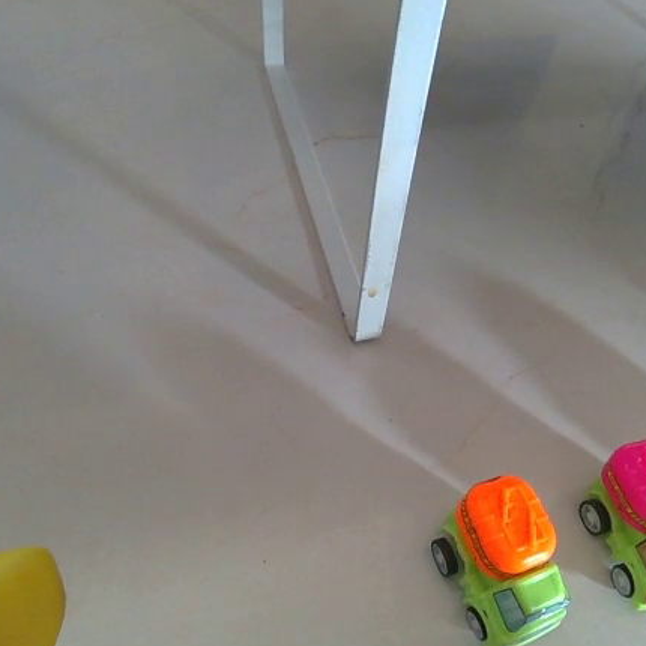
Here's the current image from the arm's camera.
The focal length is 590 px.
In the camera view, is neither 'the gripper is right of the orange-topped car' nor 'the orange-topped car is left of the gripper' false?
no
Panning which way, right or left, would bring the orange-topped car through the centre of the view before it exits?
right
